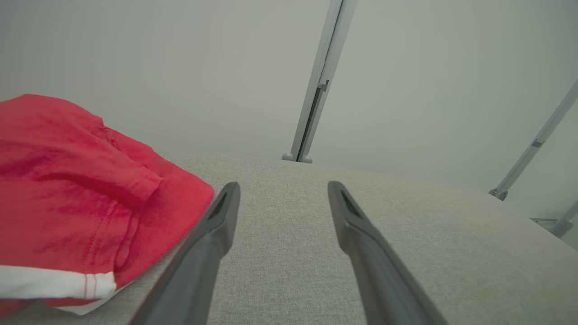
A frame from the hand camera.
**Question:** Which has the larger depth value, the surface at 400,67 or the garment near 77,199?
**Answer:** The surface at 400,67, I'd say.

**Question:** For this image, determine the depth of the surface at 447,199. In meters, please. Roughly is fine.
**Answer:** 0.46 meters, roughly.

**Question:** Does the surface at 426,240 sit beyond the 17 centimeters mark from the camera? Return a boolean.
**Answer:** True

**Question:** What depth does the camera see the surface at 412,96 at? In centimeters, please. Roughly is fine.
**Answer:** 74 centimeters.

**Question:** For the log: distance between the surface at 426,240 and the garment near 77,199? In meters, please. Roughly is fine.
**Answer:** Roughly 0.39 meters.

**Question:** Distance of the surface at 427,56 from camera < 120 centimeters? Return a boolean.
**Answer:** True

